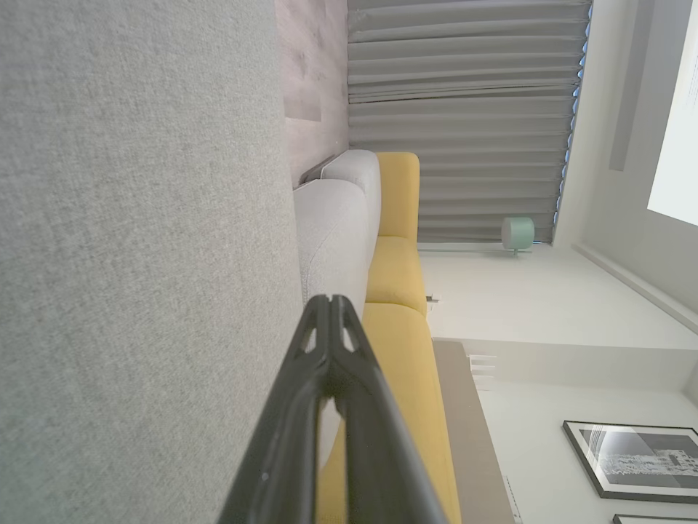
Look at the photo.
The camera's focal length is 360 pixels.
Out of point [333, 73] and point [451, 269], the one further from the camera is point [451, 269].
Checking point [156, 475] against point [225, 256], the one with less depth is point [156, 475].
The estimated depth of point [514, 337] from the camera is 2.1 m.
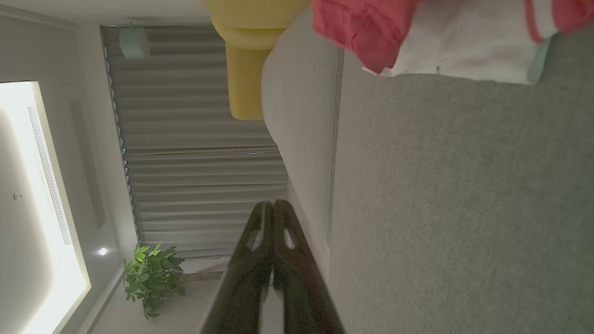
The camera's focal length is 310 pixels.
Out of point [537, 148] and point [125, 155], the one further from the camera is point [125, 155].
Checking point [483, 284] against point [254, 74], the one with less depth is point [483, 284].
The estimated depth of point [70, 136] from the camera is 3.0 m.
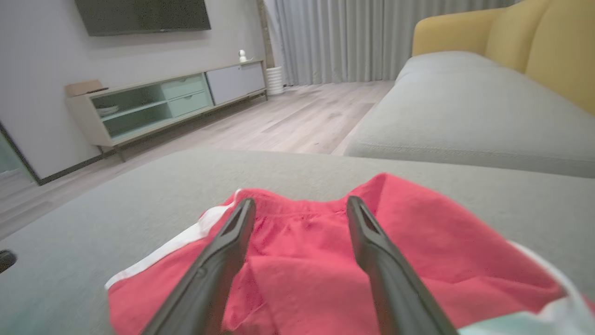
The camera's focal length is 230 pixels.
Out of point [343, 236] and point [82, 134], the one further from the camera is point [82, 134].
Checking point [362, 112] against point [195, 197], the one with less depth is point [195, 197].
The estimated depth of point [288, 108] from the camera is 2.5 m.
